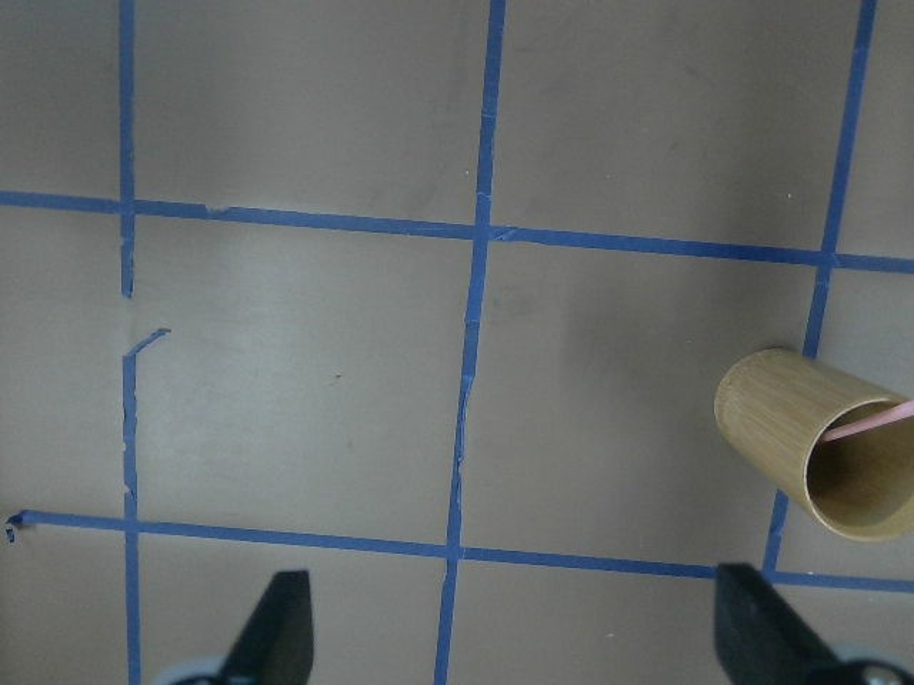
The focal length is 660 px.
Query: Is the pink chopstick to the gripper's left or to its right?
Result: right
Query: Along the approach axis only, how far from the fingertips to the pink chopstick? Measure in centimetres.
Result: 22.6 centimetres
